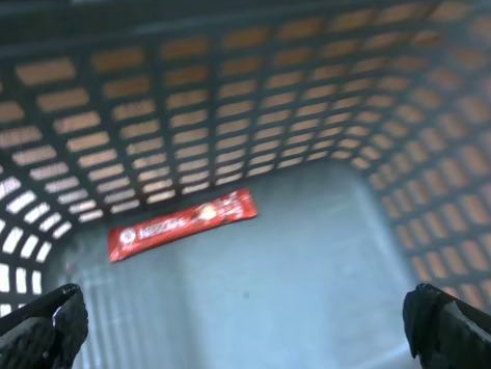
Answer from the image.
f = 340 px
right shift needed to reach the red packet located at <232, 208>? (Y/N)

N.

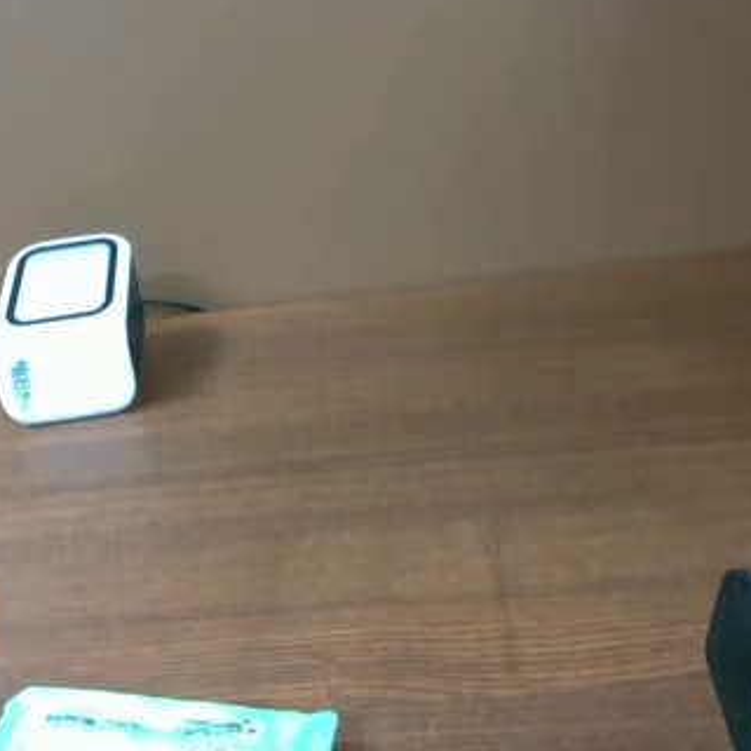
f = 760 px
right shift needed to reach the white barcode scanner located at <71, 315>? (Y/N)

N.

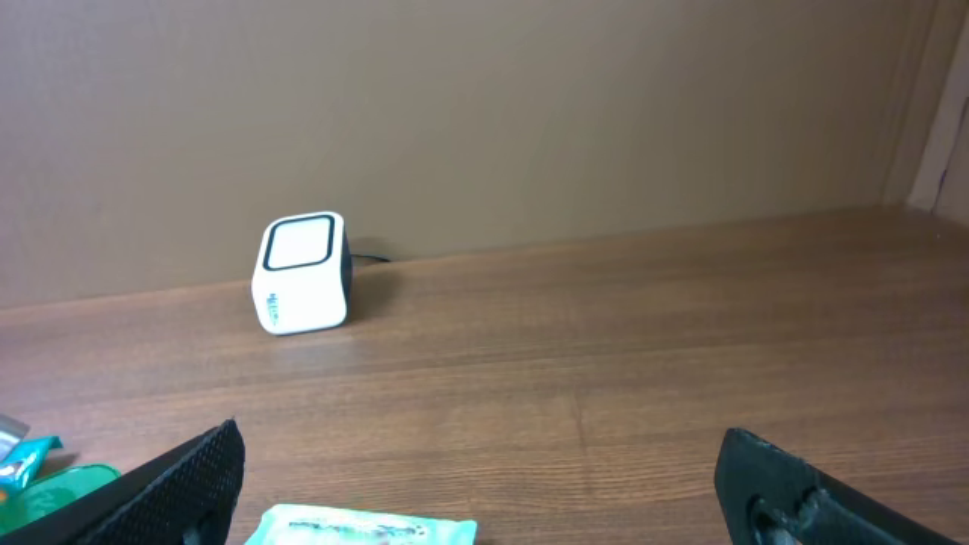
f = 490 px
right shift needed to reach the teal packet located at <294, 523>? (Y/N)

N.

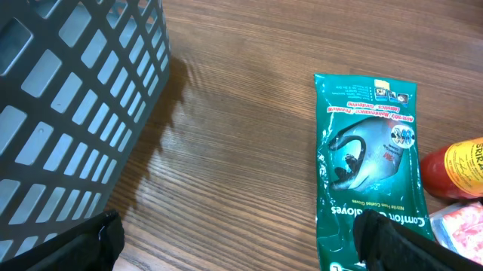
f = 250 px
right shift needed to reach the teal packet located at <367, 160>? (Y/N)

Y.

